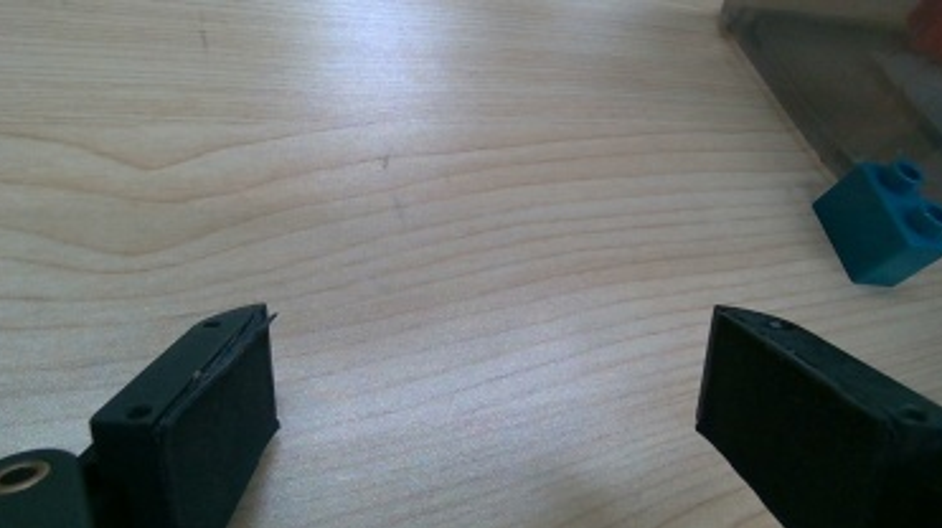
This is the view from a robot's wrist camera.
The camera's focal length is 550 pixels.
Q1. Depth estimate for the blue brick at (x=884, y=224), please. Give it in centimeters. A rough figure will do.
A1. 15 cm

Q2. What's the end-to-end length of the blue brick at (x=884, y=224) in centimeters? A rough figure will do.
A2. 3 cm

